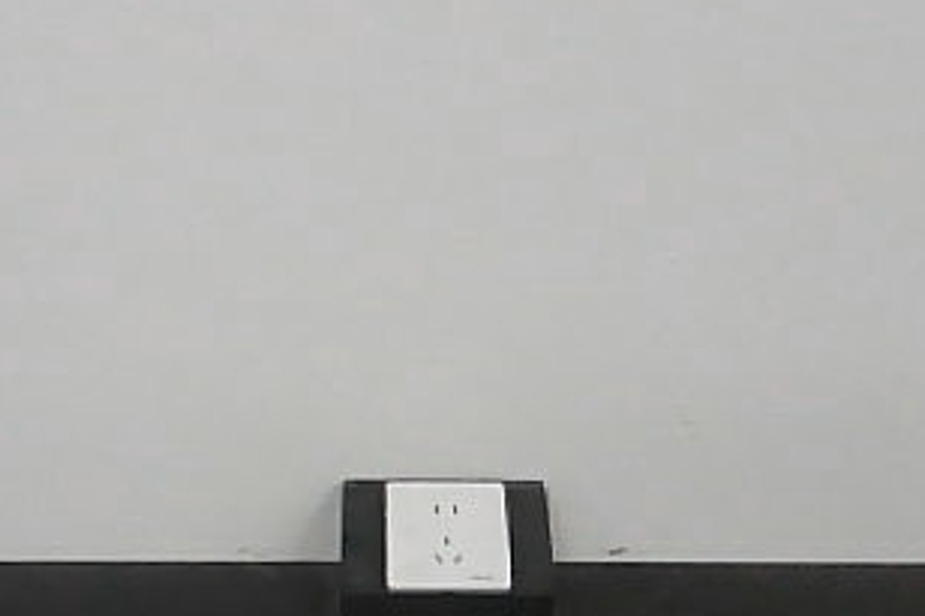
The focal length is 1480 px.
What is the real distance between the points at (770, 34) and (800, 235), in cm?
13.4
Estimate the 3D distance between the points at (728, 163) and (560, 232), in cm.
11.7
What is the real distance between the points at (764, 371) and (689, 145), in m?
0.168
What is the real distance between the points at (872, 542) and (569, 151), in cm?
37.9
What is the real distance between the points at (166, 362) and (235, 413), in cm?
6.1
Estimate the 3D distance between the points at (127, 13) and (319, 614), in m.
0.411
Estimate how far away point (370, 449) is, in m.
1.060
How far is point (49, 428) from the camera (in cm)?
104.8
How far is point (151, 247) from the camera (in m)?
0.997
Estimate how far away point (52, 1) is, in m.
0.930
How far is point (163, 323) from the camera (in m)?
1.018
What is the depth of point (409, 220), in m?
0.989
